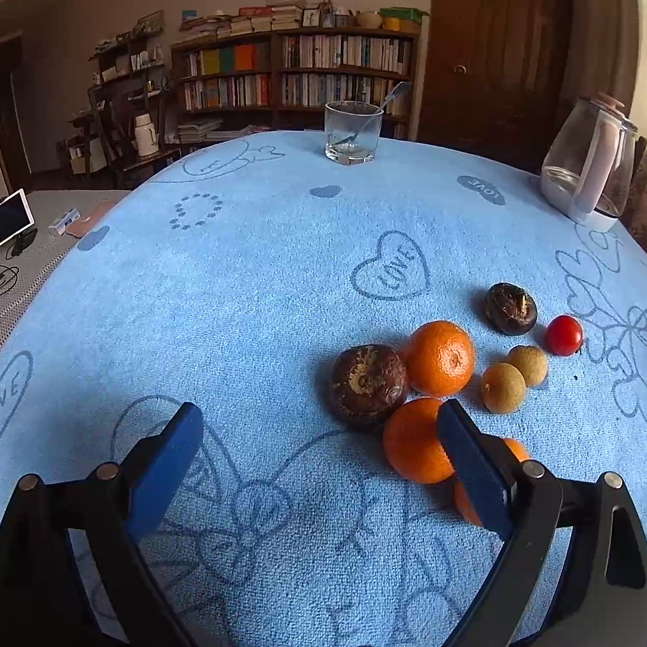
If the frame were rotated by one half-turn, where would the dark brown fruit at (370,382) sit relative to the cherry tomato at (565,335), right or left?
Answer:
right
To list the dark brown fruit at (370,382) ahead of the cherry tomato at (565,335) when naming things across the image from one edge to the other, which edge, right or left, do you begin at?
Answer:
left
